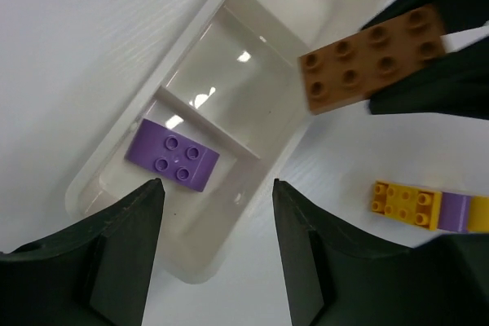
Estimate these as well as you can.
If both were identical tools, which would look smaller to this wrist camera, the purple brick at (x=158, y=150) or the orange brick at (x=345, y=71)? The purple brick
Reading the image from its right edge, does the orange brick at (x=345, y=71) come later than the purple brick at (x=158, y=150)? No
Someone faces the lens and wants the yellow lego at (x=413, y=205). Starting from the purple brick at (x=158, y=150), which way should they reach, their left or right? Left
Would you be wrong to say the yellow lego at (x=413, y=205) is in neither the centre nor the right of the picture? Yes
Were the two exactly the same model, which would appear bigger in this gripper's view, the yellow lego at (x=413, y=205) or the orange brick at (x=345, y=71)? The orange brick
